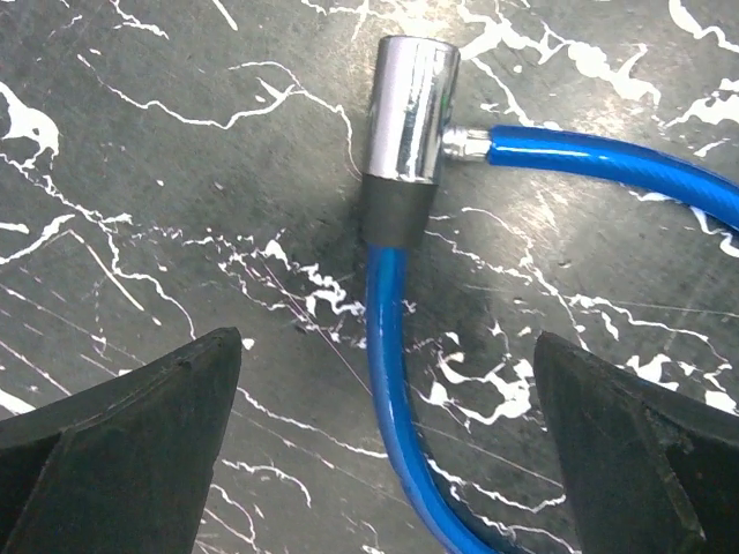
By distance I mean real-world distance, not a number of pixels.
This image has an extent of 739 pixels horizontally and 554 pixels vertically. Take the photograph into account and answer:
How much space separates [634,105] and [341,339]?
0.422ft

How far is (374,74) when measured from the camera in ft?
0.525

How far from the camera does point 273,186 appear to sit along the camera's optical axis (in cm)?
17.0

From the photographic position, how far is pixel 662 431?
0.254ft

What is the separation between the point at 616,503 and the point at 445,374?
0.097 meters

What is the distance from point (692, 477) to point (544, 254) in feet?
0.370

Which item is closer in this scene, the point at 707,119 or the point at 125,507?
the point at 125,507

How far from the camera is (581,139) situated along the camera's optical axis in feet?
0.502

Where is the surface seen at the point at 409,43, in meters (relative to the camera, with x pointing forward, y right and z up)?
(0.138, 0.011, 0.065)

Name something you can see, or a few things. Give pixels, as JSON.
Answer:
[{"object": "blue cable", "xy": [387, 381]}]

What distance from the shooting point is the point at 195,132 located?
166 mm

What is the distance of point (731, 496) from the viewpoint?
61mm

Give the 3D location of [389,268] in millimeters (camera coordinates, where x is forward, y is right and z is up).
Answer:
(163, 7, 3)

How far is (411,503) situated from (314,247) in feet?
0.358

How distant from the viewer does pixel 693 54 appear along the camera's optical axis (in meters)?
0.156

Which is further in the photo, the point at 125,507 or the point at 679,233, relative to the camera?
the point at 679,233

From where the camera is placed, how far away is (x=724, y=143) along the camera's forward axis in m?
0.163

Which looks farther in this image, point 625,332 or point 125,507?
point 625,332
